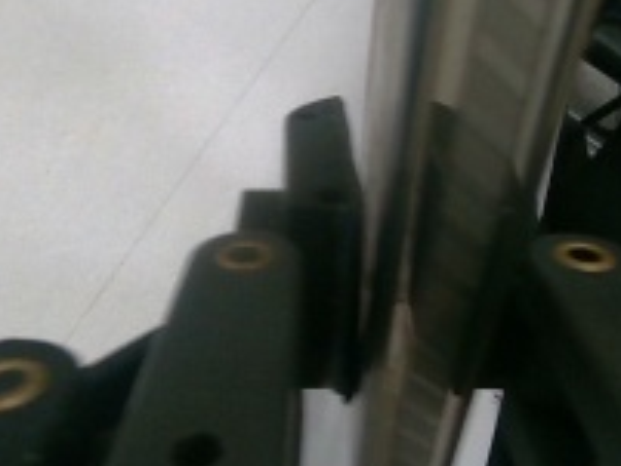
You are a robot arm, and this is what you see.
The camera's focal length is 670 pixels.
Input: What's the front-to-back distance from the case @ (x=464, y=78) to the spot at pixel (x=20, y=334), relative to the camera?
Output: 3.5 inches
Input: what depth is the spot at pixel (x=44, y=100) at
Output: 7.0 inches
Input: The spot at pixel (x=270, y=276) — depth?
Output: 2.9 inches
